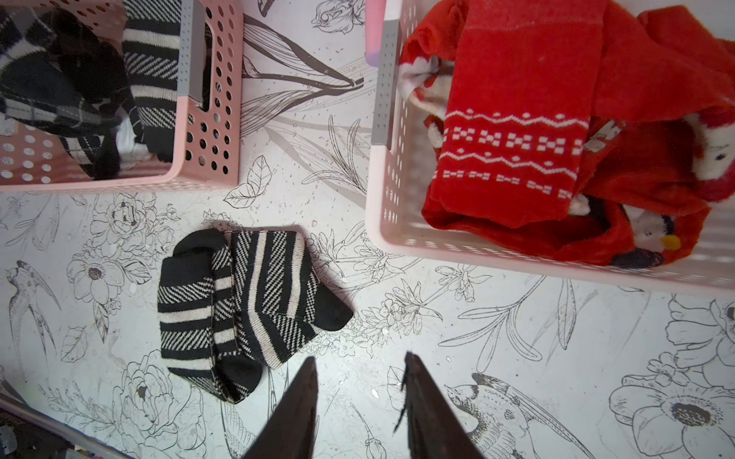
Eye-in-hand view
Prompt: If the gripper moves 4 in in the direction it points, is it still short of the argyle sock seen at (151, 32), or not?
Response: Yes.

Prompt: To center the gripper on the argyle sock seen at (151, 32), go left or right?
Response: Left for the argyle sock seen at (151, 32).

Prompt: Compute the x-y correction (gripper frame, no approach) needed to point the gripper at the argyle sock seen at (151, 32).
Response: Move 7.9 in to the left and 5.2 in up.

